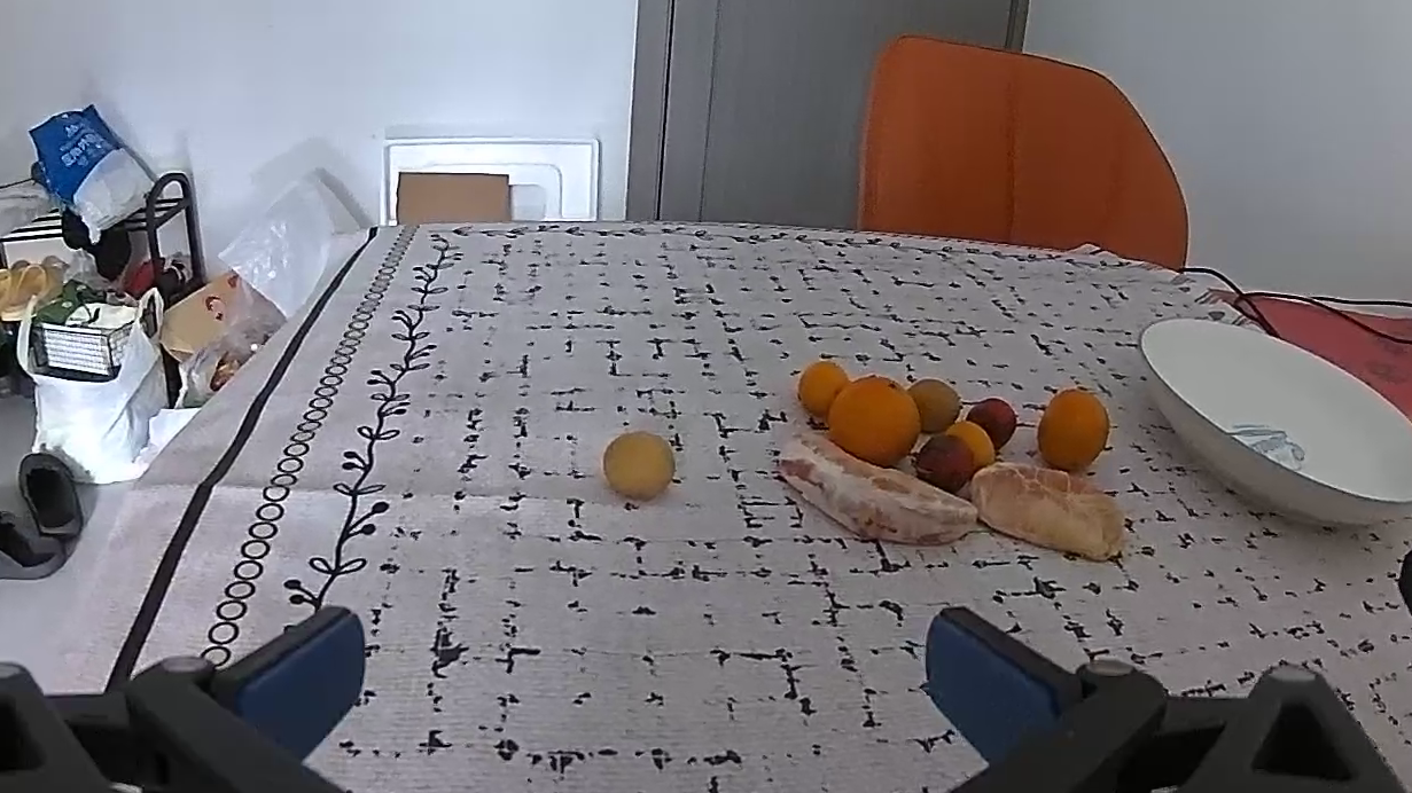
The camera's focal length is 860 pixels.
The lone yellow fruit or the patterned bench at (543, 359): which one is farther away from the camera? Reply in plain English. The more distant is the patterned bench.
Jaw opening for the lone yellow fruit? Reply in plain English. About 2.9 cm, judging by the image.
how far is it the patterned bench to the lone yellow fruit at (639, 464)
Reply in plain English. Around 12.4 cm, point to point.
